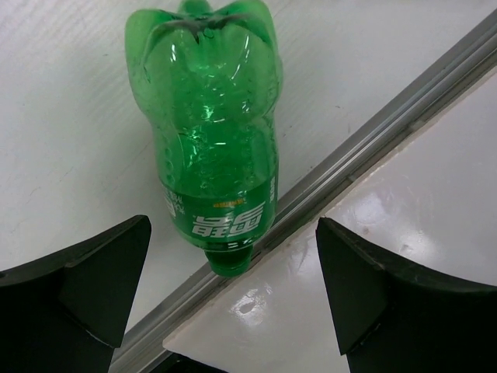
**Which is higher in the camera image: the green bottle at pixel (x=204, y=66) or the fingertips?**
the green bottle at pixel (x=204, y=66)

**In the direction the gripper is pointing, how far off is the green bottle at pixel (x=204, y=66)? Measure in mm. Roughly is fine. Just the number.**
14

